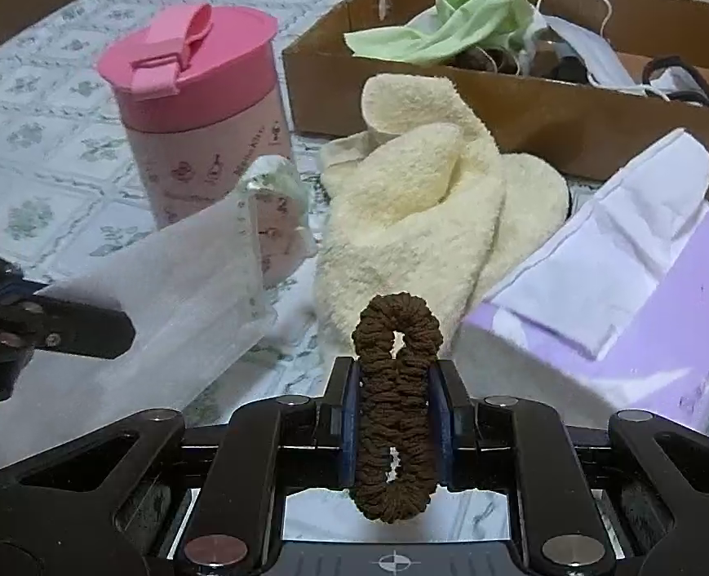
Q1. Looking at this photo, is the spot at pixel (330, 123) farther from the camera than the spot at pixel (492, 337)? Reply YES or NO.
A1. YES

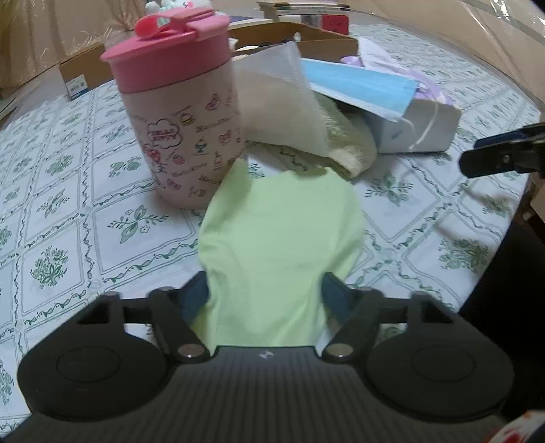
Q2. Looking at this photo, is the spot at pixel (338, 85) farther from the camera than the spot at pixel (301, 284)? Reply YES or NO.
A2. YES

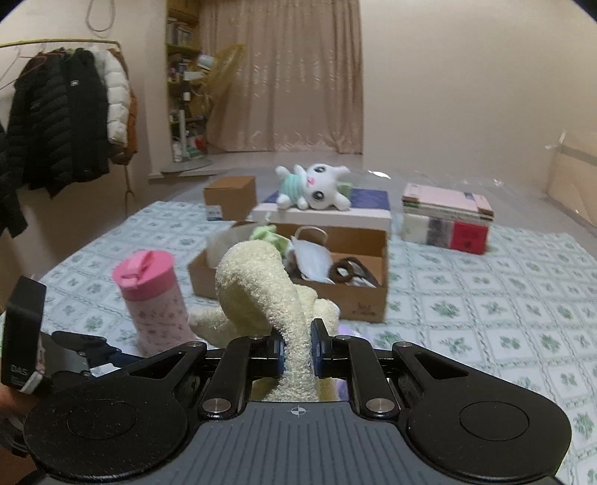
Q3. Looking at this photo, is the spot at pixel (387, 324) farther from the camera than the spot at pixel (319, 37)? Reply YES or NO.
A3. NO

